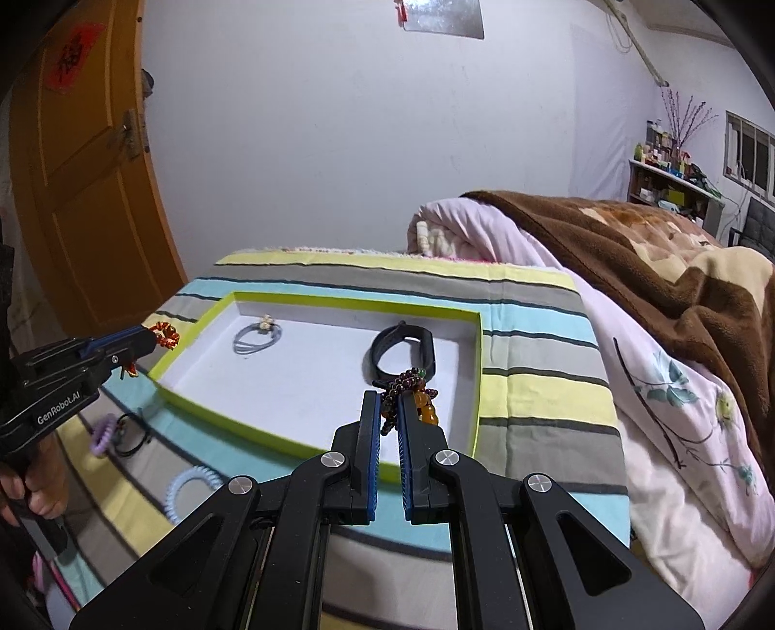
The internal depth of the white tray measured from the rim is 29 mm.
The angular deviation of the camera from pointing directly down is 54 deg.
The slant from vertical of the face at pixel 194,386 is 88 deg.
